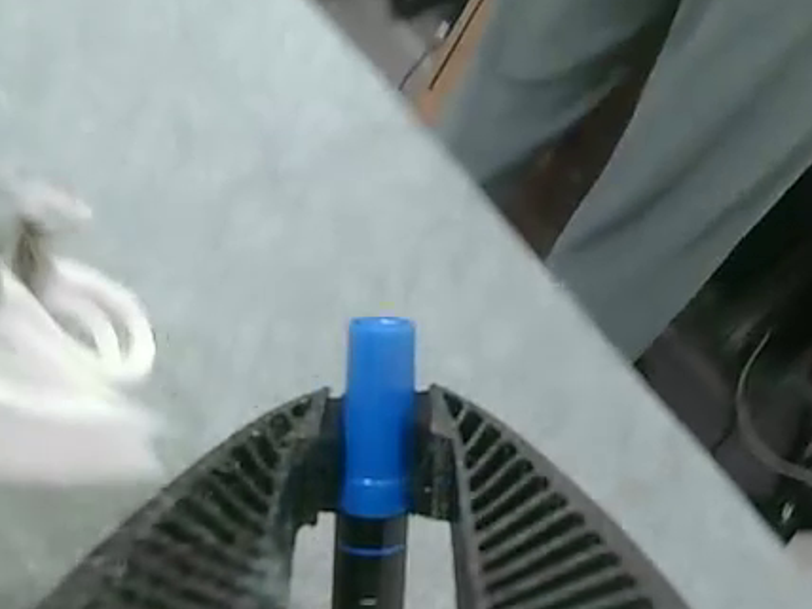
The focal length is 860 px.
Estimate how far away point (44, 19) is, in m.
0.53
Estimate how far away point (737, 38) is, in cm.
85.0
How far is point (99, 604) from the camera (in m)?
0.09
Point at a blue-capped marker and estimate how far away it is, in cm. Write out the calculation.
Position in the image: (378, 372)
Opposite edges: (335, 527), (405, 531)
Apparent size = sqrt((405 - 335)^2 + (531 - 527)^2) = 70 px
Physical size: about 1.1 cm
Depth = focal length * physical size / apparent size = 860 * 1.1 / 70 = 13.5 cm
